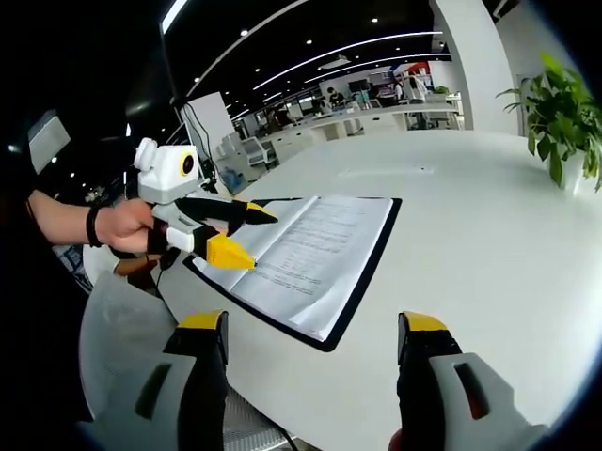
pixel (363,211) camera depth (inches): 14.5
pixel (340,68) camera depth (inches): 177.1
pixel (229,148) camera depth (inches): 141.2
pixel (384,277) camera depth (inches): 9.4
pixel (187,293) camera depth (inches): 13.5
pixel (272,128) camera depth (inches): 182.2
